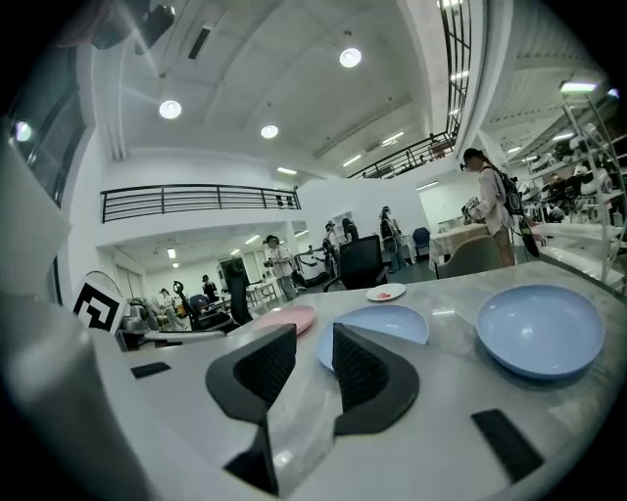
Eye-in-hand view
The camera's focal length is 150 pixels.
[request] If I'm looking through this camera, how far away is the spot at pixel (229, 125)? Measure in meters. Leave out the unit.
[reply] 3.57
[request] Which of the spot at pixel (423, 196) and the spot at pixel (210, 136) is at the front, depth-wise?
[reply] spot at pixel (210, 136)
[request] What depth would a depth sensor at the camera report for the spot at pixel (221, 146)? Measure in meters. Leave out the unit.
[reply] 3.66
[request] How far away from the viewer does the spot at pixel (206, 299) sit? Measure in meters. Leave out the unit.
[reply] 2.58
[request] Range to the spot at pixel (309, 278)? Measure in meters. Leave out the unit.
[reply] 4.15
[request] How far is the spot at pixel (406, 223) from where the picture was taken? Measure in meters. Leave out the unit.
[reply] 3.42
